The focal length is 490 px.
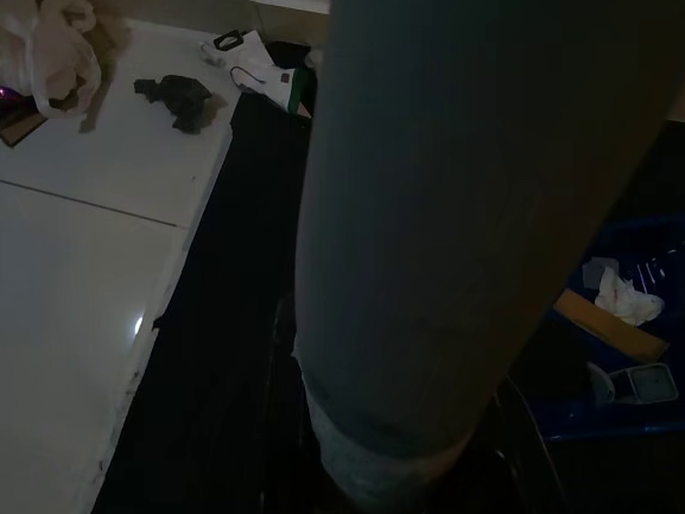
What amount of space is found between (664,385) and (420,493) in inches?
25.54

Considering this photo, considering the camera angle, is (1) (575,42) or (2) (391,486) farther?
(2) (391,486)

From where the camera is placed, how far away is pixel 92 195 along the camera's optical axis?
768mm

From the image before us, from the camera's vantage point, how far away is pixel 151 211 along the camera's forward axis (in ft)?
2.442

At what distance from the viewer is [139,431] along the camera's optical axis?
2.123 feet

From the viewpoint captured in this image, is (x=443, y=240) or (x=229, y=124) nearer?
(x=443, y=240)

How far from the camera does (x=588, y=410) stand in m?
0.600

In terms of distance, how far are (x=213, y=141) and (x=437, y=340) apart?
75.0 centimetres

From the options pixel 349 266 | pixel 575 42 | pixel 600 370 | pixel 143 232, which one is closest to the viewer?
pixel 575 42

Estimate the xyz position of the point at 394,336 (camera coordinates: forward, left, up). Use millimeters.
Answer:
(62, -7, -10)

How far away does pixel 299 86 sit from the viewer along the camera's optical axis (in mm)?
691

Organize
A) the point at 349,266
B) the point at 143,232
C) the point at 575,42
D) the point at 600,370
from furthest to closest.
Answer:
1. the point at 143,232
2. the point at 600,370
3. the point at 349,266
4. the point at 575,42

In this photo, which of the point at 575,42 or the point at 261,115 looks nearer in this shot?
the point at 575,42

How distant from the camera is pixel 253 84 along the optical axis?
732 millimetres

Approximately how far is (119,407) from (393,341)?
711mm

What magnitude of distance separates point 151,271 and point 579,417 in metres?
0.626

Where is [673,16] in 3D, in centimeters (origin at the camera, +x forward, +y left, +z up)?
(3.9, -2.7, 2.0)

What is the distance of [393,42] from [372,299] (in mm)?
30

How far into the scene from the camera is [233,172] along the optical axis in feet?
2.401

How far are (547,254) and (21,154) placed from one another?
3.114 feet

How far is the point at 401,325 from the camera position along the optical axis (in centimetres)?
6.1

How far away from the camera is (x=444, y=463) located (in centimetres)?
6.6

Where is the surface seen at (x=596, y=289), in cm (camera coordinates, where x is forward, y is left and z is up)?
(63.1, -33.5, -4.2)
